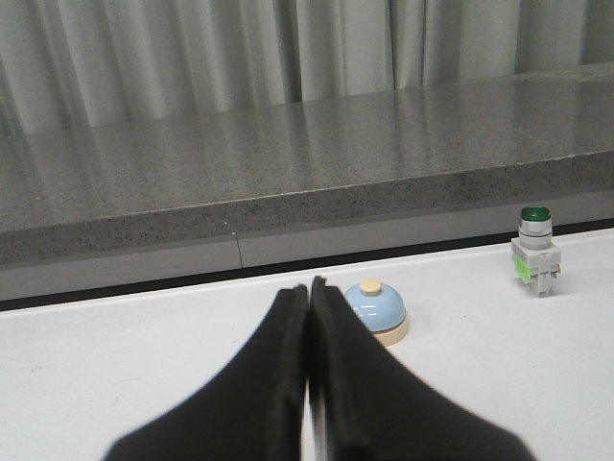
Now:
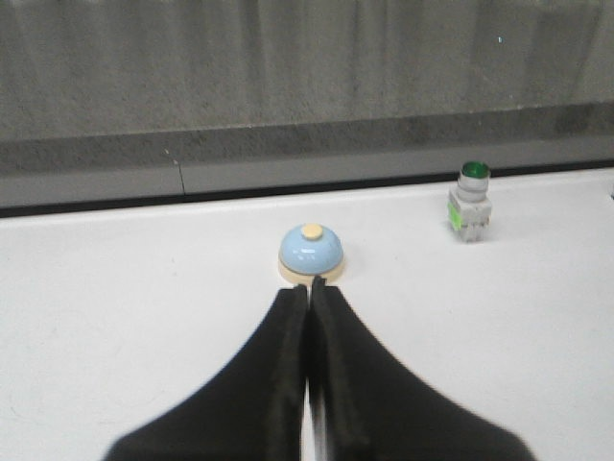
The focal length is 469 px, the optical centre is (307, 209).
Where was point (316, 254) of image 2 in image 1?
[377, 310]
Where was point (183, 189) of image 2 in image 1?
[241, 263]
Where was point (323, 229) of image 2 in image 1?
[382, 284]
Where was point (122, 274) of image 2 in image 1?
[183, 342]
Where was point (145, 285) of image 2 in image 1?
[205, 352]
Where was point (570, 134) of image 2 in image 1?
out of view
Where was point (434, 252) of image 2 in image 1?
[504, 306]
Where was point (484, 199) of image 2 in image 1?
[551, 245]
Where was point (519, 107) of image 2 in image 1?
[572, 157]
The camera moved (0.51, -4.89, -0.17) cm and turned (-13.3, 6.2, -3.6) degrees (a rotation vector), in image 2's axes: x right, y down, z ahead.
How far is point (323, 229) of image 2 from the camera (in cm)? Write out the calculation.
In image 1: (382, 284)
Lens distortion: small
Corrected for the turn = (382, 284) rotated by (13.3, -6.2, 3.6) degrees = (329, 177)
Shift in y = 177 − 229 = -52 px
Pixels from centre = 177 − 209 = -32 px
Depth = (focal length × move down − pixels from centre × move ahead) ÷ shift = (469 × (-4.89) − (-32) × (-0.17)) ÷ (-52) = (-2293.41 − 5.44) ÷ (-52) = -2298.85 ÷ (-52) = 44.2 cm
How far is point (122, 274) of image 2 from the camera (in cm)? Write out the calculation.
In image 1: (183, 342)
Lens distortion: small
Corrected for the turn = (183, 342) rotated by (13.3, -6.2, 3.6) degrees = (128, 223)
Shift in y = 223 − 274 = -51 px
Pixels from centre = 223 − 209 = 14 px
Depth = (focal length × move down − pixels from centre × move ahead) ÷ shift = (469 × (-4.89) − 14 × (-0.17)) ÷ (-51) = (-2293.41 − (-2.38)) ÷ (-51) = -2291.03 ÷ (-51) = 44.9 cm
